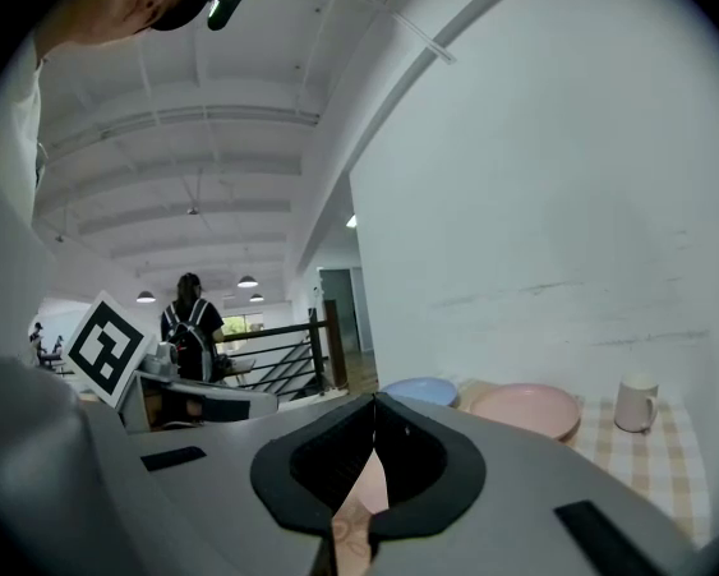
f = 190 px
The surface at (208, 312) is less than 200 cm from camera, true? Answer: yes
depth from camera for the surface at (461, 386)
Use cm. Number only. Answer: 53.9
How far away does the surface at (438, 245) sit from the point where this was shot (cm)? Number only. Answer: 69.5
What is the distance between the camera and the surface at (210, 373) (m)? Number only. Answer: 1.005
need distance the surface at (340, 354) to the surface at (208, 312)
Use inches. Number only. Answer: 59.8
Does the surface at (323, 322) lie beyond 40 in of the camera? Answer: yes
